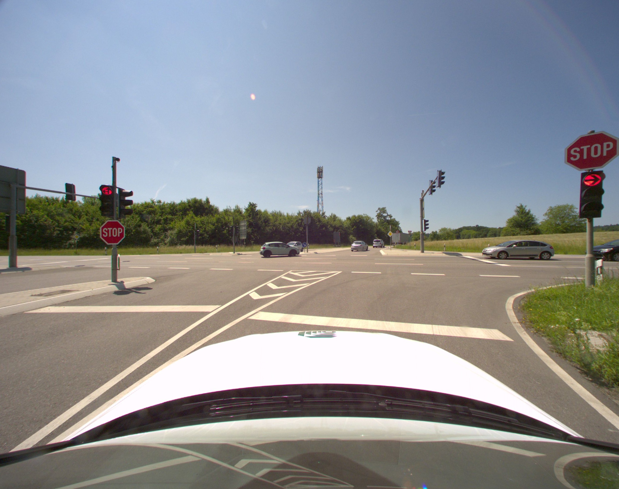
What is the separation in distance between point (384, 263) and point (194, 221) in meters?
45.5

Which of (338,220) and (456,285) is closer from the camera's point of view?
(456,285)

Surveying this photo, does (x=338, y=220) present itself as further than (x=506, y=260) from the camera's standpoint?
Yes

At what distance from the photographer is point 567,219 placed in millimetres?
77769

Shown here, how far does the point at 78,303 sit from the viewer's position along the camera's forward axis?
6174 mm

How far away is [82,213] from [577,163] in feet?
217

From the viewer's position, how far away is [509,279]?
374 inches

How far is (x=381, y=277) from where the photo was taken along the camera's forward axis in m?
10.2

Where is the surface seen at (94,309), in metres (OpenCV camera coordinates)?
(-5.25, 1.57, 5.55)

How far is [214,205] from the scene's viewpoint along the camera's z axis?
5962 centimetres

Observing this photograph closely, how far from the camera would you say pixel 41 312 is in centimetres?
535

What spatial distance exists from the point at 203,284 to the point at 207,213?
5360 centimetres

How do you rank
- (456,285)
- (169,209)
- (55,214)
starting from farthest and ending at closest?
(169,209) > (55,214) > (456,285)

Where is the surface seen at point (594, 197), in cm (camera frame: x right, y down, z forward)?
(693, -111, 573)

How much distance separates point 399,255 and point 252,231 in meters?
41.4

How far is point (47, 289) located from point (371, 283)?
419 inches

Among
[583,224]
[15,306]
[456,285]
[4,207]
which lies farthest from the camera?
[583,224]

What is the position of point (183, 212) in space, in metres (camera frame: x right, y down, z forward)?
(-30.73, -7.03, 54.67)

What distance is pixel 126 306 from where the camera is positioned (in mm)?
5738

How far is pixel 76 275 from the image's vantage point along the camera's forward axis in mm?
11916

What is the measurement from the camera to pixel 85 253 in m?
34.9

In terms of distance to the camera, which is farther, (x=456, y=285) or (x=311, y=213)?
(x=311, y=213)

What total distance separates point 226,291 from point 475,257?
20114 millimetres
